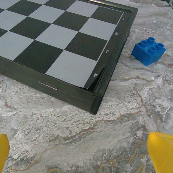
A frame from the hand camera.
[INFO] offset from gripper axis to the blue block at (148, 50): 0.102 m right / 0.033 m up
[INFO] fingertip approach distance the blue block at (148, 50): 0.132 m
